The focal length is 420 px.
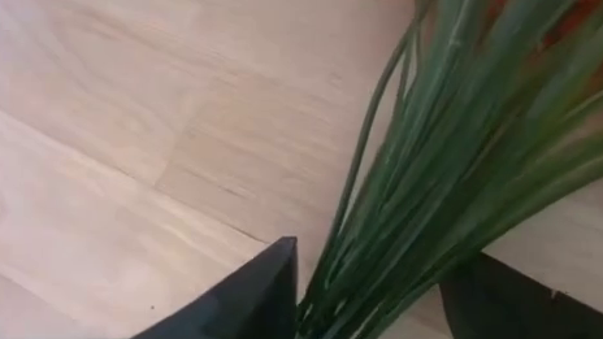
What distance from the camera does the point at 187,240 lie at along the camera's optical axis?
0.428 feet

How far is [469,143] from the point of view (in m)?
0.092

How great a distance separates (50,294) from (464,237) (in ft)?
0.422

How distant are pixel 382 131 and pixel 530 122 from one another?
1.54 inches

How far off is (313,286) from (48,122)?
11.1 centimetres

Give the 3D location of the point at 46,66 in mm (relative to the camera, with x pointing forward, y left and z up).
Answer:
(155, 89, 36)

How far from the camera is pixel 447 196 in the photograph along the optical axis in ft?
0.305

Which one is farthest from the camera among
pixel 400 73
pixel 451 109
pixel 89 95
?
pixel 89 95

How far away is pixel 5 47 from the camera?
0.160 meters

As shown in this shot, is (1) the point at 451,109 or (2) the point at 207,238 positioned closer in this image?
(1) the point at 451,109

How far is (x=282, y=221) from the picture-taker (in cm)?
12.4

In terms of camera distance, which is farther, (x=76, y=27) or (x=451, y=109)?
(x=76, y=27)

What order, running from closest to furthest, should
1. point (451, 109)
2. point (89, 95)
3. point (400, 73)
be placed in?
point (451, 109)
point (400, 73)
point (89, 95)

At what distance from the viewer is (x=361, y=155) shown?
12.1cm

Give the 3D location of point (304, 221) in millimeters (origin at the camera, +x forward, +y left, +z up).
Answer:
(122, -1, -15)

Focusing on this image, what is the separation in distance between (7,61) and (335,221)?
133 millimetres

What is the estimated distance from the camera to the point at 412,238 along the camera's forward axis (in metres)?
0.093

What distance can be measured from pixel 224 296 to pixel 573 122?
0.094 metres

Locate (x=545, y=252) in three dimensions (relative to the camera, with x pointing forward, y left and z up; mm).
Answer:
(103, -63, -21)

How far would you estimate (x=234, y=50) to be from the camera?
0.451 feet

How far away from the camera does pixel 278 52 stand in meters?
0.133

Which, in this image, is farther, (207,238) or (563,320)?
(207,238)

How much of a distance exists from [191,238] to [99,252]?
3.2cm
